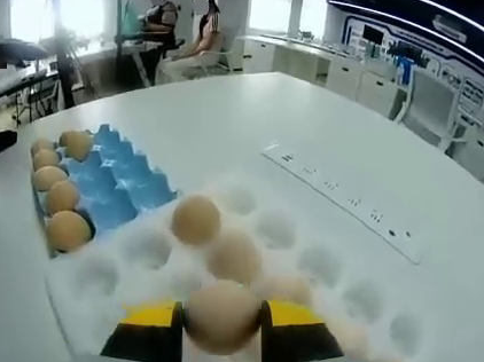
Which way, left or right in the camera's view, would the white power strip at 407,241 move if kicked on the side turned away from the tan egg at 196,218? left
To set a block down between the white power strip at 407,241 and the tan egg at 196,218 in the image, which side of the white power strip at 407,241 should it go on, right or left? left
